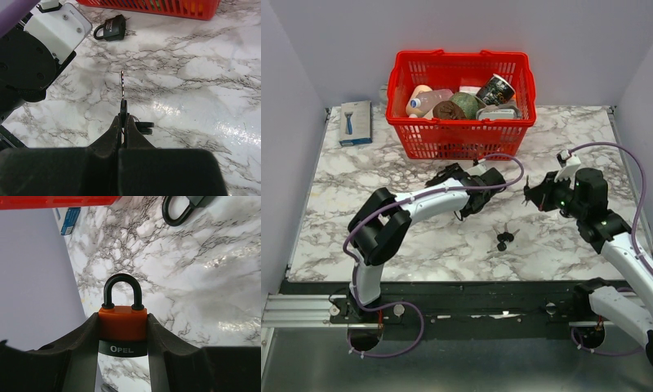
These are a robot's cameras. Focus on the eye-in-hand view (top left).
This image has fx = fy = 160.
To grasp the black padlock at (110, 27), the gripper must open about 5.3 cm.
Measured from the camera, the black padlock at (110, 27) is 38.0 cm away.
